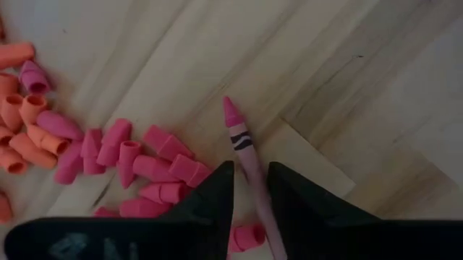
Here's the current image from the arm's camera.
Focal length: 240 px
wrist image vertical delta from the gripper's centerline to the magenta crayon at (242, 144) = 1.6 centimetres up.
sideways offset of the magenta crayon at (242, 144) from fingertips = 0.6 centimetres left.
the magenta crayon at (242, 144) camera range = 9.9 centimetres.
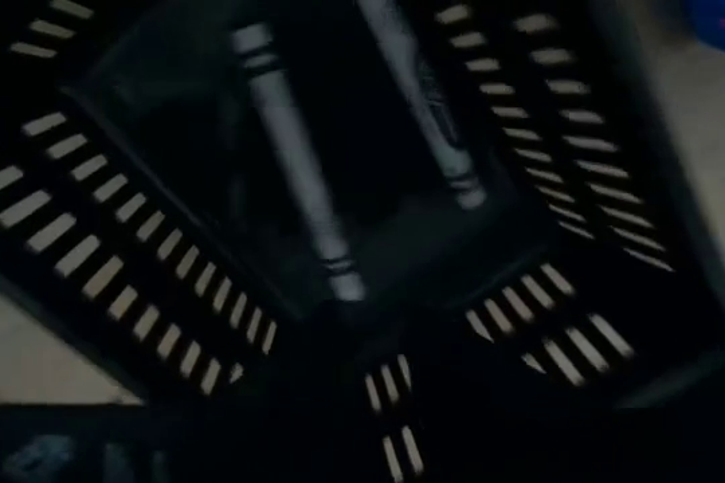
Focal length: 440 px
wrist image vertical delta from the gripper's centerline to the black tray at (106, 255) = 1.8 centimetres up.
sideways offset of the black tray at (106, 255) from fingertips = 6.4 centimetres left.
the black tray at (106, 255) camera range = 10.2 centimetres.
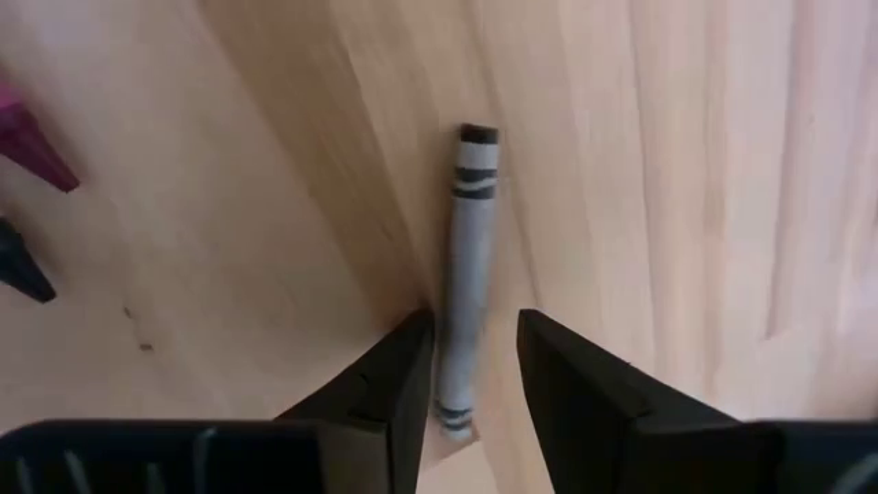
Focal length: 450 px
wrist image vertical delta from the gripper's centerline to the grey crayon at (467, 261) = 1.8 centimetres up.
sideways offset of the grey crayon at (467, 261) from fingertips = 0.4 centimetres left.
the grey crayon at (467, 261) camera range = 9.9 centimetres.
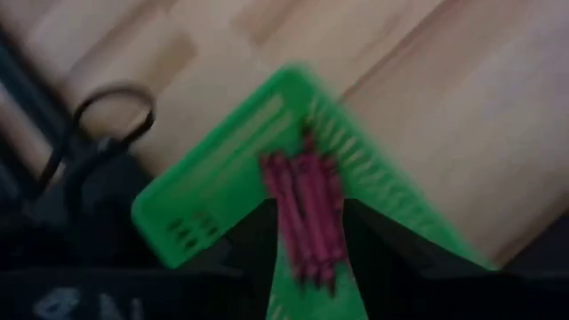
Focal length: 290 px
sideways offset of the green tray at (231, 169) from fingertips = 4.4 centimetres left.
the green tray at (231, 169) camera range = 18.0 centimetres.
